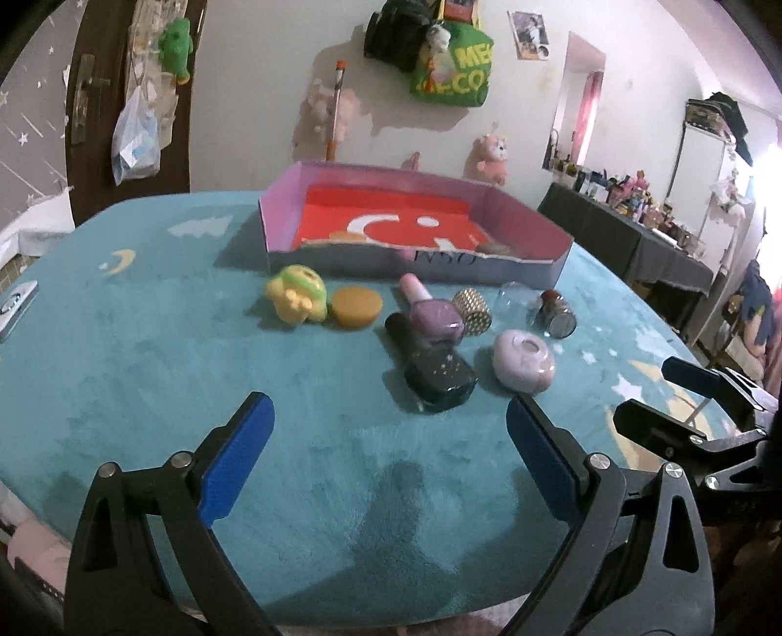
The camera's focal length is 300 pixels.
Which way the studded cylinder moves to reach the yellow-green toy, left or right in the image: left.
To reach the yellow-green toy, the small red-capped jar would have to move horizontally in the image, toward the left.
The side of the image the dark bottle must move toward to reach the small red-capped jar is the right.
